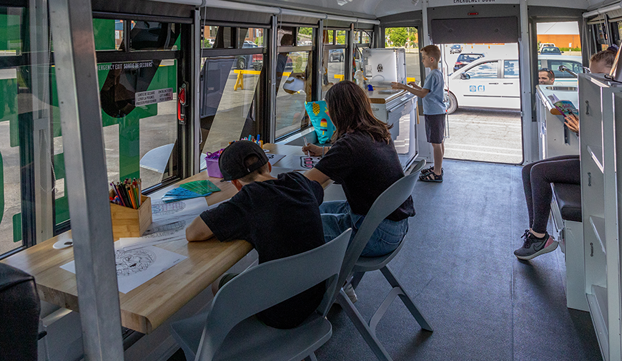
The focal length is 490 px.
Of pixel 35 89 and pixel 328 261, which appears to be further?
pixel 35 89

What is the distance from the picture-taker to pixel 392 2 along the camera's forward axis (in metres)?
6.25

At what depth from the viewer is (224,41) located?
3211 mm

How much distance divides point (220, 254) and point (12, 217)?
830 millimetres

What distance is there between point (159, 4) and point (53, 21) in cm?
166

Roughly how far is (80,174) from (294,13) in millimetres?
3255

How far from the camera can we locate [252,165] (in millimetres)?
1854

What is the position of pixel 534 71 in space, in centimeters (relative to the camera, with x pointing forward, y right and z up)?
(594, 268, 130)

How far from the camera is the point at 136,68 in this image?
2.44 metres

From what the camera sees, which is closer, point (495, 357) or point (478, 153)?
point (495, 357)

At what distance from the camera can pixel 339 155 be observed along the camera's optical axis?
91.1 inches

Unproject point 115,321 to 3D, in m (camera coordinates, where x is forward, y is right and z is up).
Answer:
(1.10, -0.43, -0.31)

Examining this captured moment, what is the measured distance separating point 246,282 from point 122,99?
1.53m

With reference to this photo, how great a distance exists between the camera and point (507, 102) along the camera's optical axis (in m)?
9.85

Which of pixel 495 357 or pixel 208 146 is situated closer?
pixel 495 357

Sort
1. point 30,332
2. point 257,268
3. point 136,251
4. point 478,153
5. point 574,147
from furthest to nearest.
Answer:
point 478,153
point 574,147
point 136,251
point 257,268
point 30,332

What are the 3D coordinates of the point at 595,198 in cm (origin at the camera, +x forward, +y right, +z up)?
(249, 144, -9)

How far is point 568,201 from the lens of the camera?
281 cm

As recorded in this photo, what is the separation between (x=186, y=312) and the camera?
2.58 metres

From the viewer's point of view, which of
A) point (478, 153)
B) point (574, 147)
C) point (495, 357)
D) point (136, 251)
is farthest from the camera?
point (478, 153)

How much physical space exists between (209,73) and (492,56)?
7880 millimetres

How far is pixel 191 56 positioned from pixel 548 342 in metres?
2.43

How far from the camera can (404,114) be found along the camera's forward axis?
543cm
